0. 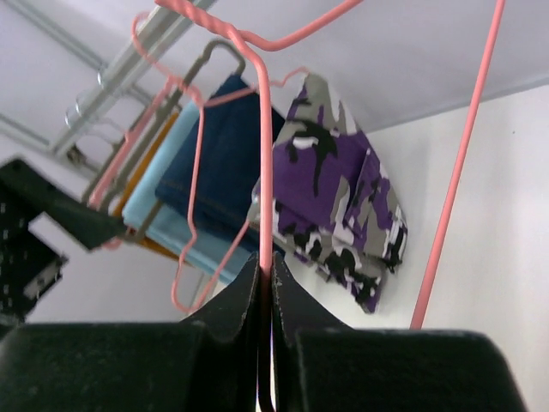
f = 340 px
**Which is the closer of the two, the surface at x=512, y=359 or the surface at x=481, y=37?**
surface at x=512, y=359

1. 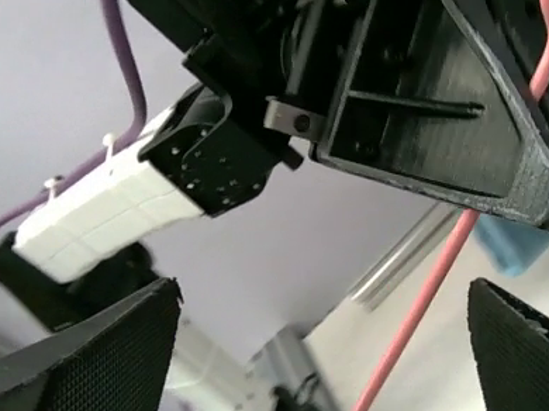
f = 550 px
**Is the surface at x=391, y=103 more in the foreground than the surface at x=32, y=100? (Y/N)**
Y

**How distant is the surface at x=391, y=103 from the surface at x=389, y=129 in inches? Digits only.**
0.3

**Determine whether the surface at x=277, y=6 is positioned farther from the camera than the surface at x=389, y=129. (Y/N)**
Y

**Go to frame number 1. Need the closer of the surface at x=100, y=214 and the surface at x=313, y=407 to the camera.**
surface at x=100, y=214

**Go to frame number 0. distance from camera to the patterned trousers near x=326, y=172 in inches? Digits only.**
18.5

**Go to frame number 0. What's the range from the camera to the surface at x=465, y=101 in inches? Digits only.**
25.7

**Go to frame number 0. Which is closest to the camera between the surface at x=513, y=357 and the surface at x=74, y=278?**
surface at x=513, y=357

